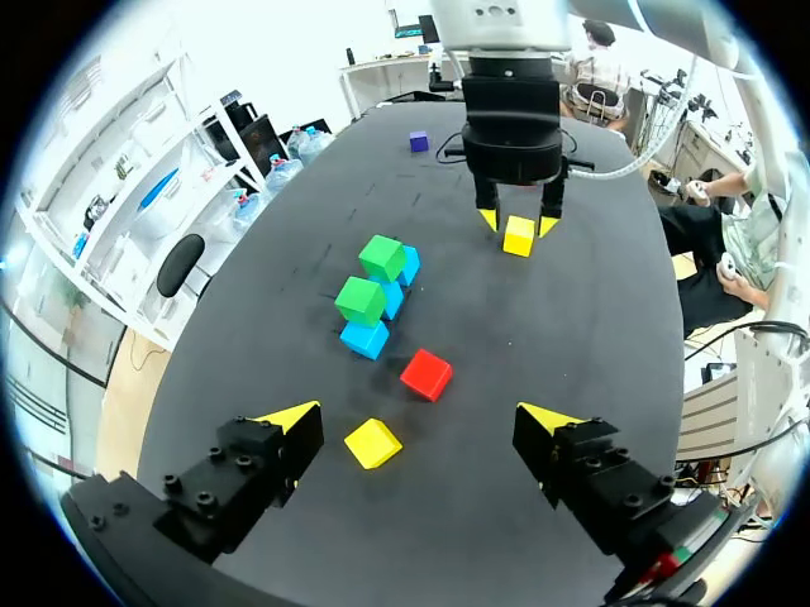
the red cube located at x=427, y=374 width, estimated - 34 mm
more distant of the purple cube located at x=418, y=142 / the red cube located at x=427, y=374 - The purple cube
